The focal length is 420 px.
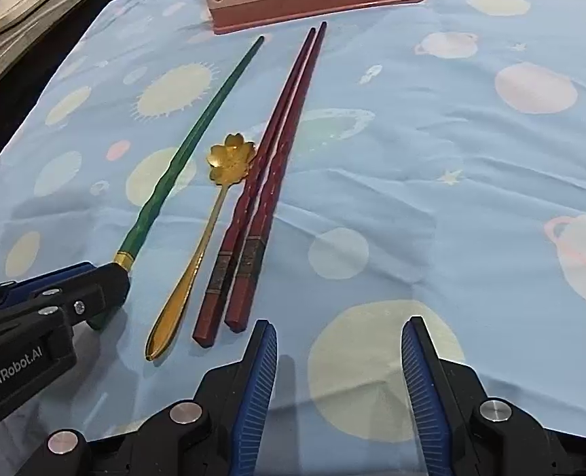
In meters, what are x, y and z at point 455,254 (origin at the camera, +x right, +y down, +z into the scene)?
(0.061, 0.006, 0.150)

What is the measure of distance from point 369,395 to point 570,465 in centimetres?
7.5

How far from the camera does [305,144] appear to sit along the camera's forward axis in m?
0.211

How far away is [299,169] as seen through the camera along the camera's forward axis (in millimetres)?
200

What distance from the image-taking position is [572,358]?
0.113 m

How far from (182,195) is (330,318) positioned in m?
0.109

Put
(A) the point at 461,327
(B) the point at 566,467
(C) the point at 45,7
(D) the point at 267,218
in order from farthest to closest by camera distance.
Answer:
(C) the point at 45,7 > (D) the point at 267,218 > (A) the point at 461,327 > (B) the point at 566,467

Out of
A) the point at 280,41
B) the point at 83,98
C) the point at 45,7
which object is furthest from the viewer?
the point at 45,7

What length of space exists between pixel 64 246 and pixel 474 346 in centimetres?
21.7

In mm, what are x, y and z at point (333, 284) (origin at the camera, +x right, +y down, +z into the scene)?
(15, 17, 158)

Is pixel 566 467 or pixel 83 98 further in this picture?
pixel 83 98

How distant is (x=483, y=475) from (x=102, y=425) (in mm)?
145

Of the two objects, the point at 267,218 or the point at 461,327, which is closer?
the point at 461,327

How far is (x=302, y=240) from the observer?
0.175m

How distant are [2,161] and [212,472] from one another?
1.281 ft

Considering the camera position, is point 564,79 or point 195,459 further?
point 564,79

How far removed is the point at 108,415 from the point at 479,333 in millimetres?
146

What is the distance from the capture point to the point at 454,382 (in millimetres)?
87

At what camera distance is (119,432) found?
0.144 m

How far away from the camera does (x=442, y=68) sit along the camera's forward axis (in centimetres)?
22.0

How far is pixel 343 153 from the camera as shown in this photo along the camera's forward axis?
7.82 inches

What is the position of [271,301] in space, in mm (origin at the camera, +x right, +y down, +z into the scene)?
(-9, 24, 162)

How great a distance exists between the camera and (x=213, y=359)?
0.504ft
